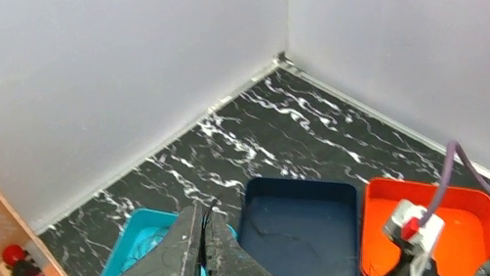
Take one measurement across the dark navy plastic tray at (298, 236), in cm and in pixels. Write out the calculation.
True size ≈ 19.6 cm
Edges: (239, 230), (360, 238)
Size in pixels = √((360 - 239)² + (238 - 230)²) = 121 px
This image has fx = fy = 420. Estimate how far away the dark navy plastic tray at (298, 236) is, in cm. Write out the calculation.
Depth = focal length · true size / size in pixels = 420 · 19.6 / 121 = 68.0 cm
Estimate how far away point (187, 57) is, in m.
0.844
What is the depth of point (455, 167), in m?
0.752
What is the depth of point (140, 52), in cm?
76.3
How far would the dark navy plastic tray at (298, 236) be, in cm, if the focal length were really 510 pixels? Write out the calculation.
Depth = focal length · true size / size in pixels = 510 · 19.6 / 121 = 82.6 cm
